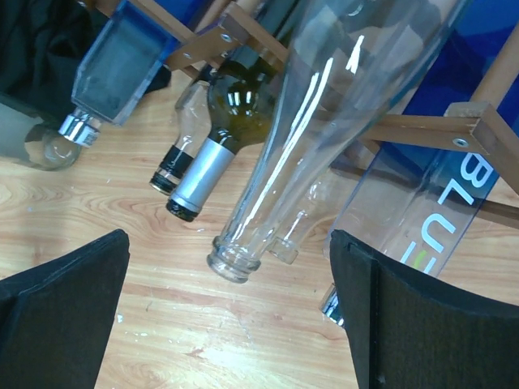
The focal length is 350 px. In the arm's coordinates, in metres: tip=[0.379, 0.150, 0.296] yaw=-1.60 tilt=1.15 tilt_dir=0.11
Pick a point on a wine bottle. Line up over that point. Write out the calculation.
Wine bottle: at (244, 84)
Spot straight below the gripper: (261, 251)
Offset right in the image ≈ -0.020 m
Offset up in the image ≈ 0.134 m
Image right, in the arm's axes = (cos(yaw), sin(yaw)) = (cos(-1.60), sin(-1.60)) = (-0.029, -1.000)
Image up, in the arm's axes = (-sin(yaw), cos(yaw)) = (1.000, -0.029)
Move = offset right × image right + offset up × image up = -0.020 × (-0.029, -1.000) + 0.134 × (1.000, -0.029) = (0.135, 0.016) m
Target = tip + move = (0.379, 0.150) + (0.135, 0.016) = (0.514, 0.166) m
Distance to move = √(0.135² + 0.016²) = 0.136 m
Lined up already (within 0.02 m)? 0.136 ≥ 0.02, so no
